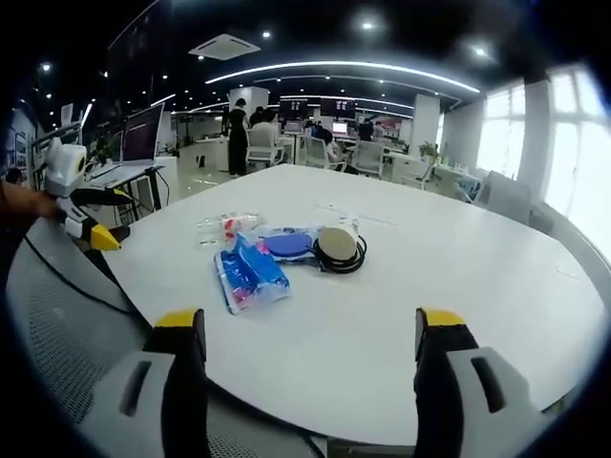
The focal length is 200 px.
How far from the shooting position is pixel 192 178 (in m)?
3.56

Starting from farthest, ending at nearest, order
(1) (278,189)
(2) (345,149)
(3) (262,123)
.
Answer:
(2) (345,149) > (3) (262,123) > (1) (278,189)

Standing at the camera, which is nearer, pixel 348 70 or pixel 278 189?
pixel 278 189

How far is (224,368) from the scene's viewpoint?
180mm

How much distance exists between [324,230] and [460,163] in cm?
514.9

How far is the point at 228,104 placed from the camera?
16.794ft

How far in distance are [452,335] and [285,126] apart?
397.5cm

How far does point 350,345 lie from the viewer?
0.23 metres

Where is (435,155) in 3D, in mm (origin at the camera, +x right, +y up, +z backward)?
(2193, 1216, -2826)

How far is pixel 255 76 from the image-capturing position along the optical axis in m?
4.53

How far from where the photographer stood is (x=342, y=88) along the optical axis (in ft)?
16.31

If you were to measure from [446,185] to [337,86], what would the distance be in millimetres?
4557

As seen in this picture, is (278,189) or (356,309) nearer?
(356,309)

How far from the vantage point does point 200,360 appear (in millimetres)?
64

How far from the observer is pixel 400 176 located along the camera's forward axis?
2.84m

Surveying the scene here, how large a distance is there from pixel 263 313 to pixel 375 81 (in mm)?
5860

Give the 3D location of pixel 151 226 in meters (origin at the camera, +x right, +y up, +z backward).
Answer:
(-0.459, -0.003, -0.458)

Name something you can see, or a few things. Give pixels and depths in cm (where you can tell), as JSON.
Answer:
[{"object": "blue tissue pack", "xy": [250, 272], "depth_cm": 29.0}, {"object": "clear plastic bottle", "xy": [218, 229]}, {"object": "flat blue pouch", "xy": [286, 243], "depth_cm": 42.3}, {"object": "coiled black cable", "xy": [340, 267]}]
